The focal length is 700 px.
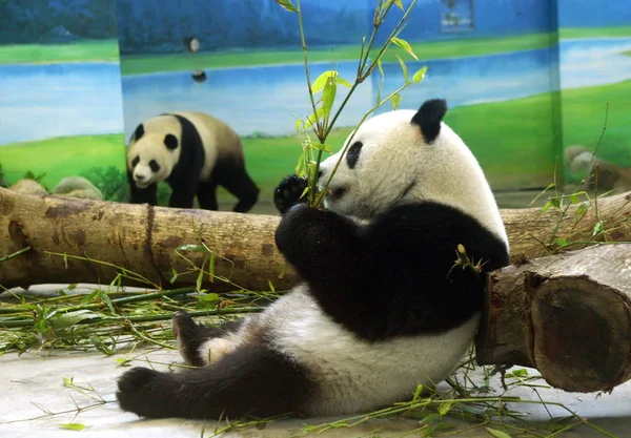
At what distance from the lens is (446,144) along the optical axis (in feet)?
7.80

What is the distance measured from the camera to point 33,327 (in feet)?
10.9

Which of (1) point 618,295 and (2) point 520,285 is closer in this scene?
(1) point 618,295

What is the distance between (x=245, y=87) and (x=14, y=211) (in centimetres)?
336

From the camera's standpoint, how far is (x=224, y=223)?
3980mm

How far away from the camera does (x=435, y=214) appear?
7.27 ft

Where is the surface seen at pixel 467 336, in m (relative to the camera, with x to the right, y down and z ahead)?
(0.49, 0.38, 2.25)

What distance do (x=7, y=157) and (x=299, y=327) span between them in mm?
5666

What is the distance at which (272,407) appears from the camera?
84.0 inches

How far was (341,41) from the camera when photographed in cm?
701

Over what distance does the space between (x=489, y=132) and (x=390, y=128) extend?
496 centimetres

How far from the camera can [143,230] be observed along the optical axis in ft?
13.3

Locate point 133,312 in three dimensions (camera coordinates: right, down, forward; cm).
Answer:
(-93, 48, 354)

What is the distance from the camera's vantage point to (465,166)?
235 centimetres

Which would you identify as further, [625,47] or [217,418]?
[625,47]

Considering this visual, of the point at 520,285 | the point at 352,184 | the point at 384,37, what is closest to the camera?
the point at 520,285

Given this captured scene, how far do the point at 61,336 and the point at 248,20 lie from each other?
4669mm

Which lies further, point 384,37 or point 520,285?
point 384,37

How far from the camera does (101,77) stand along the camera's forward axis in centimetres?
698

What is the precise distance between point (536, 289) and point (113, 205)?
9.80 feet

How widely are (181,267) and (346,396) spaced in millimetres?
2035

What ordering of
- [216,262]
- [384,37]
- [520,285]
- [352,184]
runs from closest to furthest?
[520,285]
[352,184]
[216,262]
[384,37]

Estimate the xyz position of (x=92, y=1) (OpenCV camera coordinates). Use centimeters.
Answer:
(-224, -218, 696)
